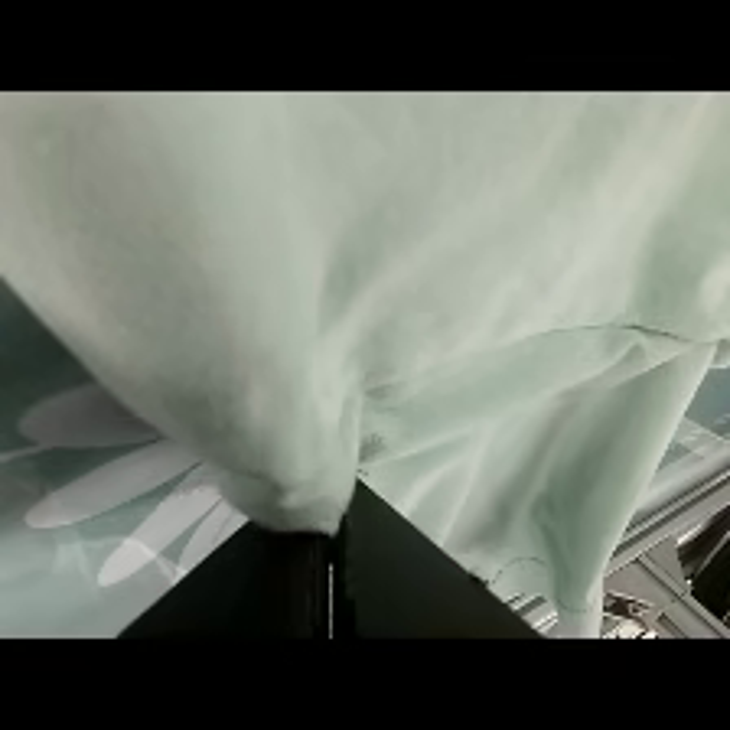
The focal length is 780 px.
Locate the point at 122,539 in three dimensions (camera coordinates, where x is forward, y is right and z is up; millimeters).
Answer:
(153, -43, -32)

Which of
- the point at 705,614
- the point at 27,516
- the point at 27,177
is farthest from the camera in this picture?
the point at 705,614

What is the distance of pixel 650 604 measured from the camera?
0.408 meters

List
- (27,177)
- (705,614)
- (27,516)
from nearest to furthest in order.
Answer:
(27,177) < (27,516) < (705,614)

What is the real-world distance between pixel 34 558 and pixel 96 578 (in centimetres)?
1.8

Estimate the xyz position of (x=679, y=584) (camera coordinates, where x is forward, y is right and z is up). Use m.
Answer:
(0.414, 0.179, -0.110)

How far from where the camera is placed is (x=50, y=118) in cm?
9.3

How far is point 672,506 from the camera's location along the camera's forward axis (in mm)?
439

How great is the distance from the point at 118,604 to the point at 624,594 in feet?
1.041

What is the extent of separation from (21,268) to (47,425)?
2.8 cm

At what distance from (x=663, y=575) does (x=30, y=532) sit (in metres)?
0.363

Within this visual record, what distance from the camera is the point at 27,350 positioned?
0.109 metres

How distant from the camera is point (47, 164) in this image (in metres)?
0.096

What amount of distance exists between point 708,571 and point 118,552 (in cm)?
58.0

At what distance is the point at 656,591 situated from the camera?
40.9cm

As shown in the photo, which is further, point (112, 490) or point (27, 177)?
point (112, 490)

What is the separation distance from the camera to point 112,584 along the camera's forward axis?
0.162 meters

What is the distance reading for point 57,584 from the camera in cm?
15.1

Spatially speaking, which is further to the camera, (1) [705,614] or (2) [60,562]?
(1) [705,614]

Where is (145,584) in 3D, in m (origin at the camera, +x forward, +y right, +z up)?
(0.169, -0.042, -0.045)

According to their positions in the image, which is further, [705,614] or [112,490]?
[705,614]

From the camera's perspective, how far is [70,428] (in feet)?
0.405
